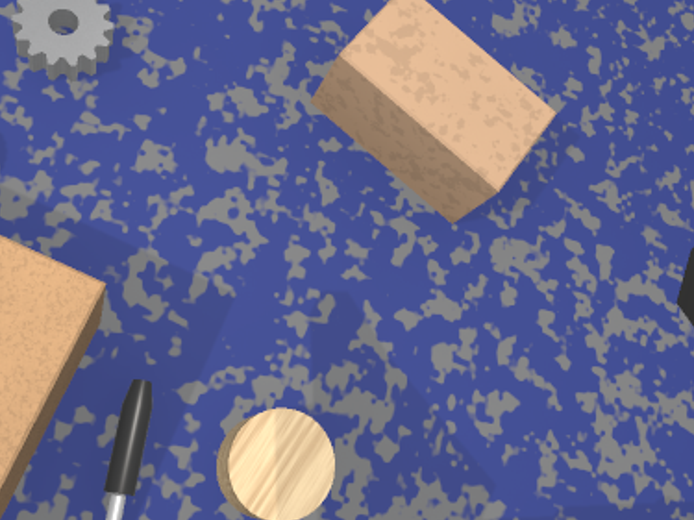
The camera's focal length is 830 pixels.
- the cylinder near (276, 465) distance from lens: 22 cm
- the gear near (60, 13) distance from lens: 25 cm
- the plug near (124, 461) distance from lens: 22 cm
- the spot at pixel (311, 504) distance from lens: 22 cm
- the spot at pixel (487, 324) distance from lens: 27 cm
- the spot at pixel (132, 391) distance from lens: 23 cm
